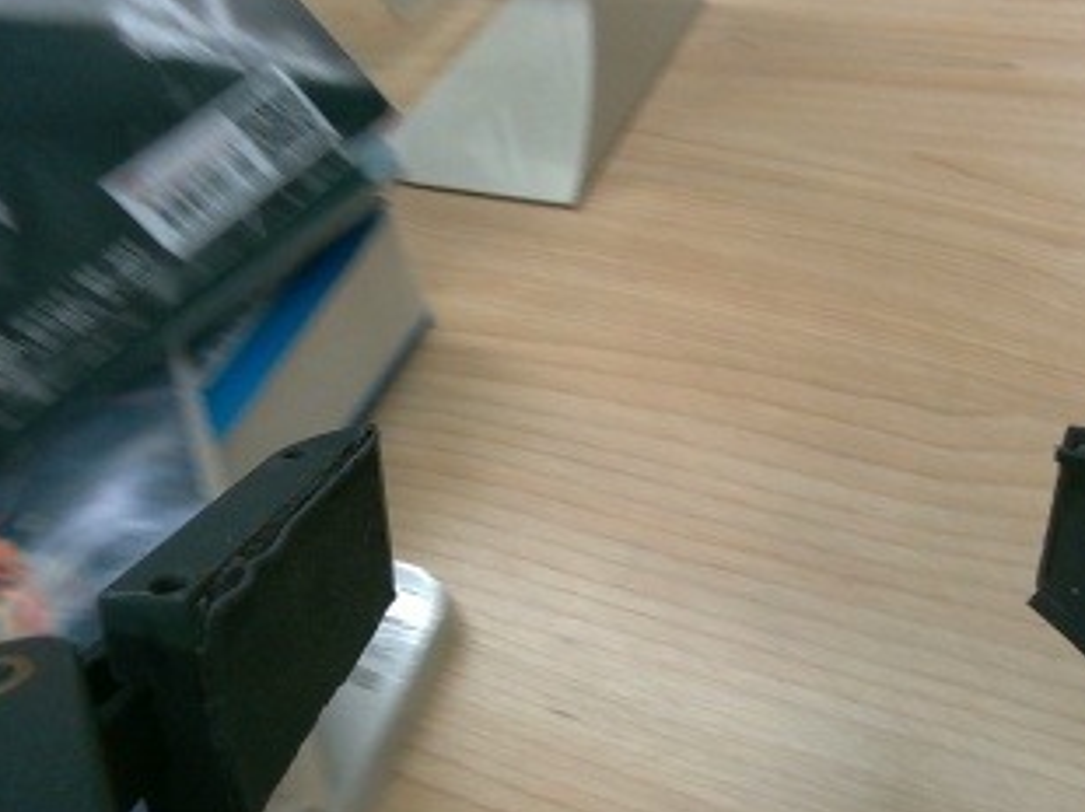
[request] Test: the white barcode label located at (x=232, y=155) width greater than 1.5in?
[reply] nope
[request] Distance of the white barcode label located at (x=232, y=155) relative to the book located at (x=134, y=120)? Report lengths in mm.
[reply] Best guess: 18mm.
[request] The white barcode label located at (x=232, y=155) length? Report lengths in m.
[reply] That's around 0.042m.
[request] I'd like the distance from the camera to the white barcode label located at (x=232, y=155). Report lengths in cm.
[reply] 15.4cm, roughly.
